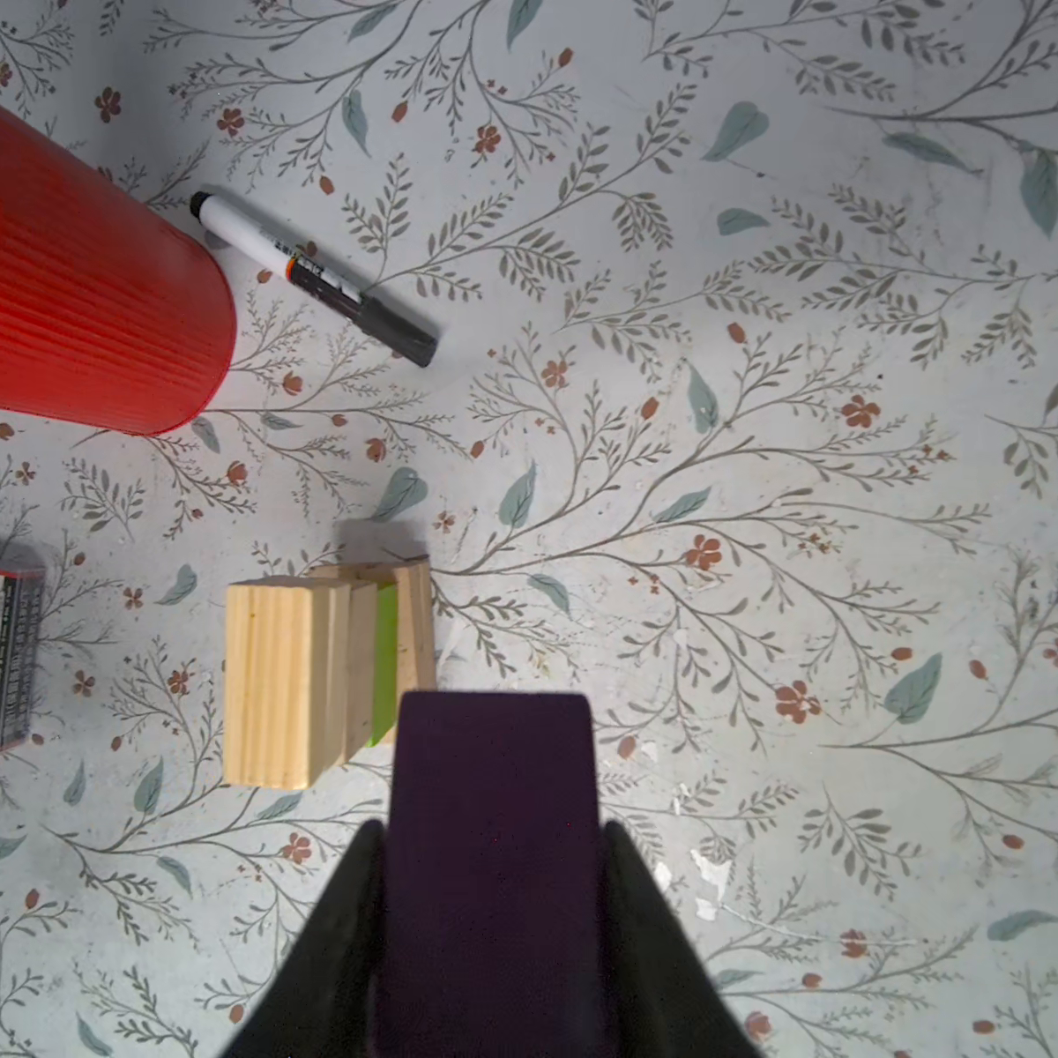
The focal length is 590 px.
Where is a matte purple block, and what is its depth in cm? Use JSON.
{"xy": [493, 982], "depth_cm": 7.0}
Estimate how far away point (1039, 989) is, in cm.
25.8
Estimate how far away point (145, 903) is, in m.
0.324
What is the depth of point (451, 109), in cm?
29.6
